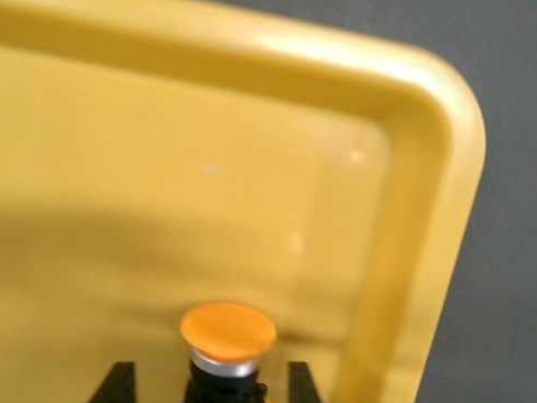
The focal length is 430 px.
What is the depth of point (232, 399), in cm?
17.1
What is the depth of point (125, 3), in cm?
14.6
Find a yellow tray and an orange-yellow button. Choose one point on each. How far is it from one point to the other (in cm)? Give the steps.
Yellow tray: at (110, 156), depth ≈ 18.1 cm
Orange-yellow button: at (230, 333), depth ≈ 16.8 cm
Gap across the image ≈ 8.8 cm
Depth gap = 18.1 - 16.8 = 1.3 cm
Total distance = √(gap across the image² + depth gap²) = √(8.8² + 1.3²) = 8.9 cm
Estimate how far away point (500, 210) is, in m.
0.192
